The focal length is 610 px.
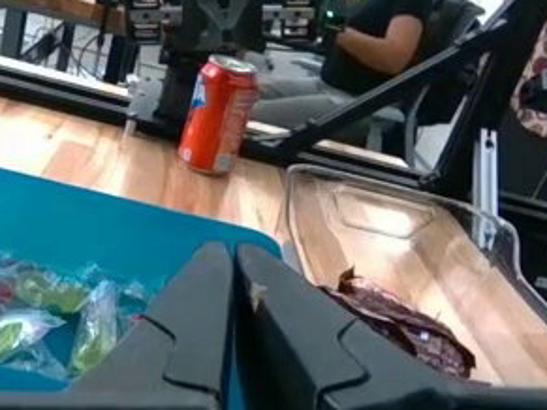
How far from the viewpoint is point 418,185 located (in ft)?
2.69

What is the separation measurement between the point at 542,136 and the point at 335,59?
166.4cm

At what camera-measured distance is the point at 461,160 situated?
0.80 m

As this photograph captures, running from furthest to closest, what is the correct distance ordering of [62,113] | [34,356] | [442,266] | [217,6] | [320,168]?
[320,168], [62,113], [442,266], [217,6], [34,356]

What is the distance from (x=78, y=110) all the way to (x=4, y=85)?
0.10 m

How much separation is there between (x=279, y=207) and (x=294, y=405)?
0.58 metres

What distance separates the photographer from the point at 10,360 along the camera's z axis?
0.29 meters

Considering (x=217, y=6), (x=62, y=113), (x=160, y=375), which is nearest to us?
(x=160, y=375)

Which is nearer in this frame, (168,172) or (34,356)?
(34,356)

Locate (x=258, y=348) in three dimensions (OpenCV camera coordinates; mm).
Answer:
(-2, 20, 86)

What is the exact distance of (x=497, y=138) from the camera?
2.602 feet

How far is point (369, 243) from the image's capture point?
0.64 metres

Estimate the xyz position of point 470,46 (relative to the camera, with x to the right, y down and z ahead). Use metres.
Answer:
(0.227, -0.187, 0.743)

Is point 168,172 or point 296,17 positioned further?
point 168,172

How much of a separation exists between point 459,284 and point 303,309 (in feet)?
1.84

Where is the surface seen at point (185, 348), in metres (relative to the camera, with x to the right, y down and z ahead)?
(-0.010, 0.016, 0.067)

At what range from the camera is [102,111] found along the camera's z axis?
72.7 centimetres

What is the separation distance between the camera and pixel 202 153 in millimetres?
660

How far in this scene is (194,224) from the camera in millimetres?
410

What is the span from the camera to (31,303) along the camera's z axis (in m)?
0.35

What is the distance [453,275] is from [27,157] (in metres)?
0.43

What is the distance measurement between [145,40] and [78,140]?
149 mm
